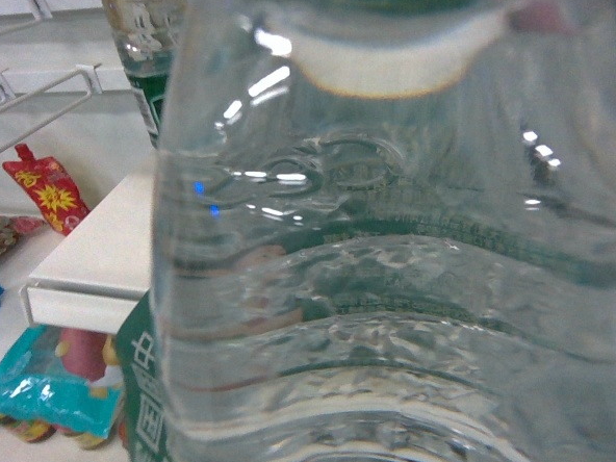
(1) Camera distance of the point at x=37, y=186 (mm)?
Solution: around 696 mm
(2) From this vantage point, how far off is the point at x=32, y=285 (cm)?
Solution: around 32 cm
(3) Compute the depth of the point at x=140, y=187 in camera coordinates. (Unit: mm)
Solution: around 390 mm
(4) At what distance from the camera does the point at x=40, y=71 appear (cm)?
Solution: around 58 cm
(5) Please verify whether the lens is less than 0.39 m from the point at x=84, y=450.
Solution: nope
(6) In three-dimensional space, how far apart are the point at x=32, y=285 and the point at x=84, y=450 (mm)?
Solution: around 303 mm
